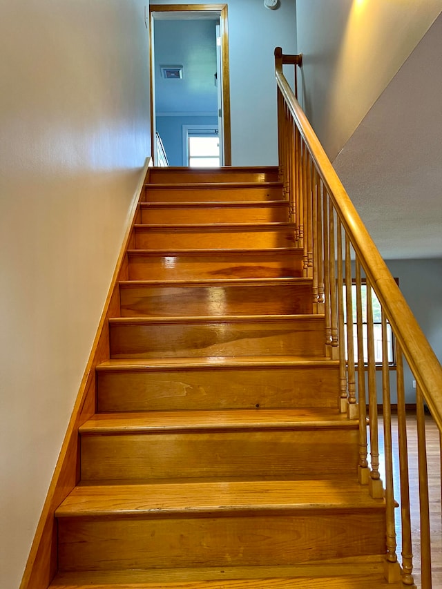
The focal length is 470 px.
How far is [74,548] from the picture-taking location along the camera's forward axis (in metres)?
1.39

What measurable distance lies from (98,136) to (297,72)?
2.30 m

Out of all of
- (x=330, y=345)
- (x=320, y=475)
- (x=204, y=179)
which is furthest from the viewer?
(x=204, y=179)

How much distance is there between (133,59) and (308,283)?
185 cm

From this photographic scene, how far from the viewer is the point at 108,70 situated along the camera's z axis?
2.25 meters

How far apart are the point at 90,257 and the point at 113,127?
82 centimetres

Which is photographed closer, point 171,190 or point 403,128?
point 403,128

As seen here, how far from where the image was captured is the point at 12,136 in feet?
3.78

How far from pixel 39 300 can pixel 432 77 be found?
144 cm

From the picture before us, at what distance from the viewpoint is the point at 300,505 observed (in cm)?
140

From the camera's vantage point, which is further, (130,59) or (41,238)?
(130,59)

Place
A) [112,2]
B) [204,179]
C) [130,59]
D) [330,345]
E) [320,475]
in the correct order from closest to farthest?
[320,475] → [330,345] → [112,2] → [130,59] → [204,179]

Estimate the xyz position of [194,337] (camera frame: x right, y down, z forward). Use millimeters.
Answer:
(-117, 189, 2092)

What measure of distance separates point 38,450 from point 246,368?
0.81m

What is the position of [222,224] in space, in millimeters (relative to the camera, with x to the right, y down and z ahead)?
(6, -410, 2783)

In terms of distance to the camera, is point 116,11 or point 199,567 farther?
point 116,11

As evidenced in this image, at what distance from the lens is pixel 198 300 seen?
2316mm

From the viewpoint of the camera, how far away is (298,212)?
2699 mm

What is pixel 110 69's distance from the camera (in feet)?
7.49

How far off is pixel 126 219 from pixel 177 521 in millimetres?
1660

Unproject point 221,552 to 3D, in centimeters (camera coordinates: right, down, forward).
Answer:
(0, 76, 140)

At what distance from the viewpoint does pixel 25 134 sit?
1.23 meters

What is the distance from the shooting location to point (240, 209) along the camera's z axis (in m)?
3.01
